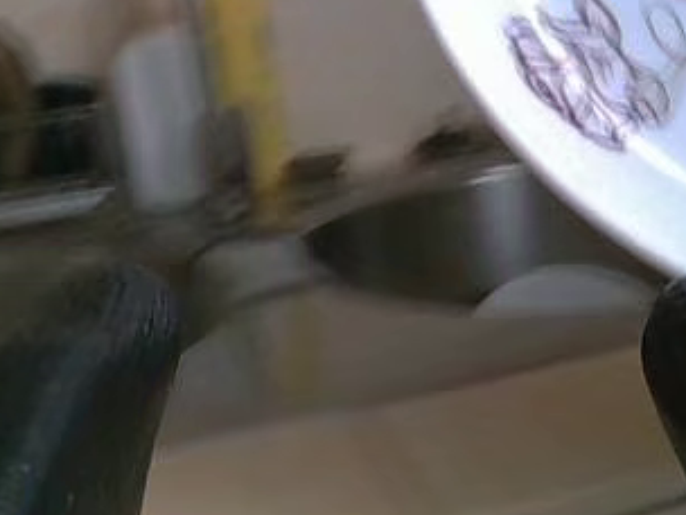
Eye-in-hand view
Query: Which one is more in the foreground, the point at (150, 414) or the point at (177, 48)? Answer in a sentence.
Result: The point at (150, 414) and the point at (177, 48) differ in depth, and the closer of them is the point at (150, 414).
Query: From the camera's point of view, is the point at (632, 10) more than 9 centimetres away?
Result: yep
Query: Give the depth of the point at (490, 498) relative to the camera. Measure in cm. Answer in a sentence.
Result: From the lens, the point at (490, 498) is about 21.8 centimetres away.
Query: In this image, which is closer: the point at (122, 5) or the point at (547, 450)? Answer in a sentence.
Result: In this photo, of the point at (122, 5) and the point at (547, 450), the one closer to the camera is the point at (547, 450).
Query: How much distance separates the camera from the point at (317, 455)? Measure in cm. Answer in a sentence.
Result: The camera sees the point at (317, 455) at a depth of 24.8 centimetres.
